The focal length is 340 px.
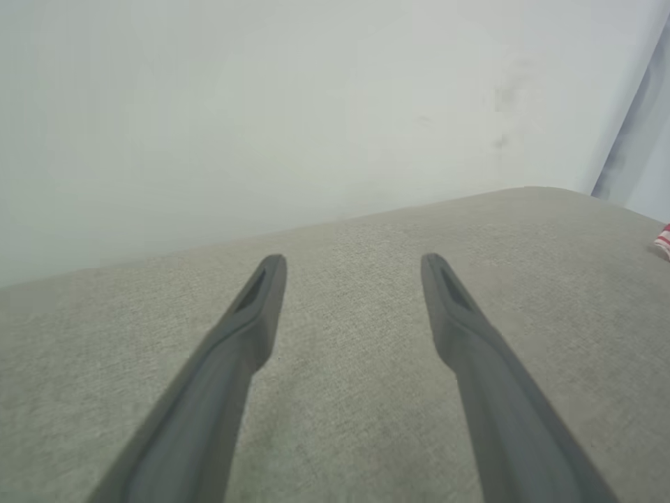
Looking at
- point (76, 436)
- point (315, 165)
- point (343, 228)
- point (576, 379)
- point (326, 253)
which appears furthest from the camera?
point (315, 165)

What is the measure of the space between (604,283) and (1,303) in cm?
43.3

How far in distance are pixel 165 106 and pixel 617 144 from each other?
1.084m

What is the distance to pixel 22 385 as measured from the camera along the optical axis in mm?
172

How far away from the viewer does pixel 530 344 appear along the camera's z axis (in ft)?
0.648

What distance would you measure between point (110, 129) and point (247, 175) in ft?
0.500

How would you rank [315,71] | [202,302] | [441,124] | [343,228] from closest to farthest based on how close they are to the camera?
1. [202,302]
2. [343,228]
3. [315,71]
4. [441,124]

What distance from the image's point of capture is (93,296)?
0.785 feet

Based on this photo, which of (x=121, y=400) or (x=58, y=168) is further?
(x=58, y=168)

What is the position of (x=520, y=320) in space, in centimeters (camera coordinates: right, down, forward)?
(12.1, 4.5, 21.5)

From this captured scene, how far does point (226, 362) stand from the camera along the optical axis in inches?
2.86

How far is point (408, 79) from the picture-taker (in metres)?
0.502

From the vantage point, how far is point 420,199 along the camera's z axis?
628mm

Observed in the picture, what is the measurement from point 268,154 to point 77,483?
39.2cm

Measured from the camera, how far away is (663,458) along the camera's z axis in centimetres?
13.9

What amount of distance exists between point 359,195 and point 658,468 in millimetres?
476

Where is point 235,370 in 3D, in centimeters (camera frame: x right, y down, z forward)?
(-2.0, 2.4, 7.3)

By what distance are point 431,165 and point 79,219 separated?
1.685 ft

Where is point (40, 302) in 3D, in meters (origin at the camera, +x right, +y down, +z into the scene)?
(-0.191, 0.033, 0.234)

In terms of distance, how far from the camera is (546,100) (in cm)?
66.3

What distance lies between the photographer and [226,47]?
14.99 inches

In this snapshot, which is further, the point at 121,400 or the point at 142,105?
the point at 142,105

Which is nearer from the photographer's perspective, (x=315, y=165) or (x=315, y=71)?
(x=315, y=71)
